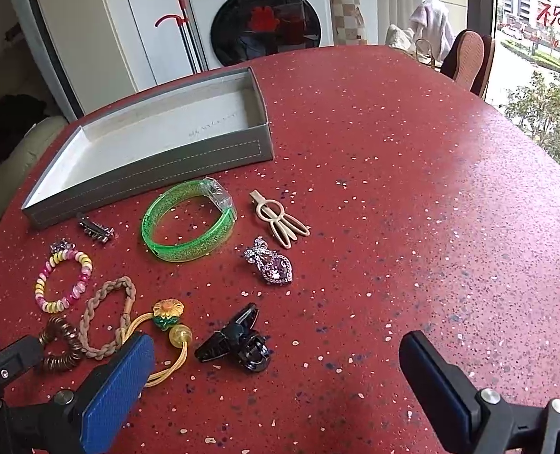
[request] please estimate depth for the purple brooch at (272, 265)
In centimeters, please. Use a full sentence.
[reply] The depth of the purple brooch at (272, 265) is 17.4 cm.
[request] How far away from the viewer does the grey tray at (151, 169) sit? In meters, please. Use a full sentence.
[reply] Relative to the camera, the grey tray at (151, 169) sits at a depth of 0.243 m.
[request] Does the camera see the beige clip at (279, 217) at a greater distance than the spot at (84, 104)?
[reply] No
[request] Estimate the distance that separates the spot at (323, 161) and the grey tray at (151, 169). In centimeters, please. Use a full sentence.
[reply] Between the spot at (323, 161) and the grey tray at (151, 169), the distance is 15.3 cm.
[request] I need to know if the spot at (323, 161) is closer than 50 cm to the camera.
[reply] Yes
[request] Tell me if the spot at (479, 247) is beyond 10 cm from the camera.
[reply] Yes
